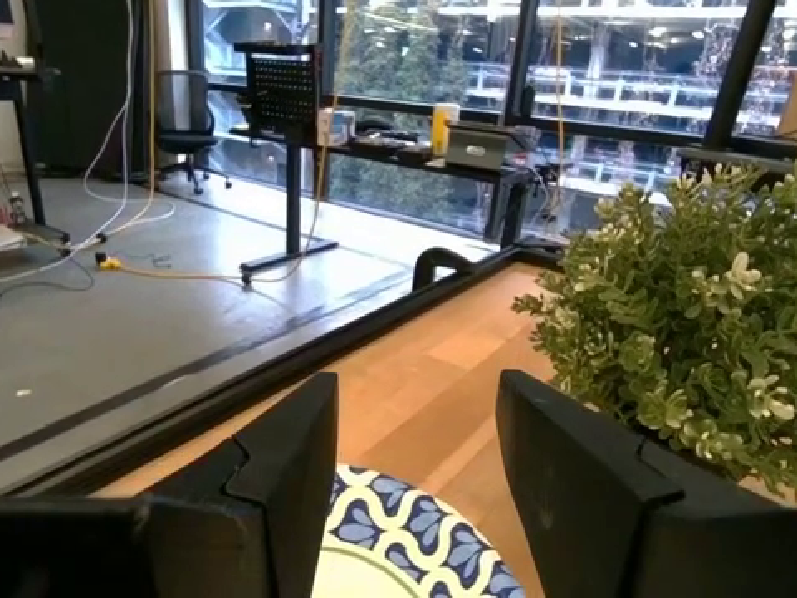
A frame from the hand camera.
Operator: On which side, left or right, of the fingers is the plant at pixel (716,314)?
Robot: Right.
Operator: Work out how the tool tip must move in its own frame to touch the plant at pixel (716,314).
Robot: 14.2 cm right; 3.0 cm down; 12.5 cm forward.
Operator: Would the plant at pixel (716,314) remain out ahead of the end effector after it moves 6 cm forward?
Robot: Yes.
